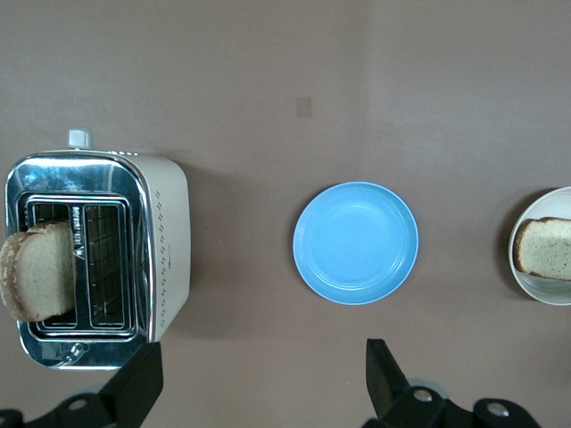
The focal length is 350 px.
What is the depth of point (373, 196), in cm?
54.1
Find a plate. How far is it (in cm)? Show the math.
Position in the image: (355, 235)
Endpoints: (293, 243), (417, 243)
Span in the image = 417 - 293 = 124 px
Actual span: about 19.9 cm
Distance from the camera = focal length * actual span / span in the image = 350 * 19.9 / 124 = 56.2 cm
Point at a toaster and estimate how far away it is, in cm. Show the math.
Position in the image: (121, 201)
Endpoints: (95, 150), (104, 368)
Span in the image = sqrt((104 - 95)^2 + (368 - 150)^2) = 218 px
Actual span: about 24.9 cm
Distance from the camera = focal length * actual span / span in the image = 350 * 24.9 / 218 = 40.0 cm
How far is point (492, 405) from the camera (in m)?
0.097
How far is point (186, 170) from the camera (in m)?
0.538
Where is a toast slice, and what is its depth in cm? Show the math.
Position in the image: (37, 256)
Endpoints: (37, 225), (37, 320)
Span in the image = 320 - 225 = 95 px
Actual span: about 9.8 cm
Distance from the camera = focal length * actual span / span in the image = 350 * 9.8 / 95 = 36.1 cm
